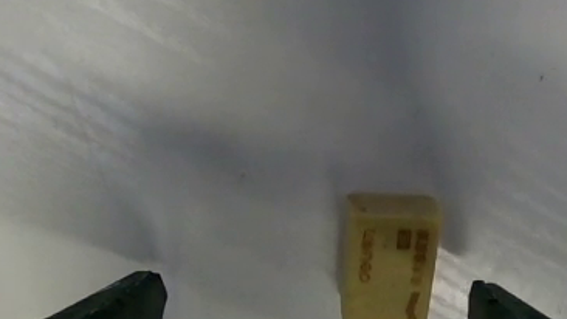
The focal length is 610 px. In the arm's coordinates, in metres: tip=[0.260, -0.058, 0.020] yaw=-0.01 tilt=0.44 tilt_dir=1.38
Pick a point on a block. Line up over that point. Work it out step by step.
Block: at (392, 229)
Going straight down, the gripper lands at: (309, 267)
Offset right in the picture ≈ 0.019 m
Offset up in the picture ≈ 0.017 m
Picture right, in the arm's axes = (cos(yaw), sin(yaw)) = (cos(-0.01), sin(-0.01)) = (1.000, -0.010)
Picture up, in the arm's axes = (-sin(yaw), cos(yaw)) = (0.010, 1.000)
Move = offset right · picture right + offset up · picture up = 0.019 · (1.000, -0.010) + 0.017 · (0.010, 1.000) = (0.019, 0.017) m
Target = tip + move = (0.260, -0.058) + (0.019, 0.017) = (0.279, -0.041) m
Distance to move = √(0.019² + 0.017²) = 0.025 m
Lined up before the move (within 0.02 m)? 0.025 ≥ 0.02, so no
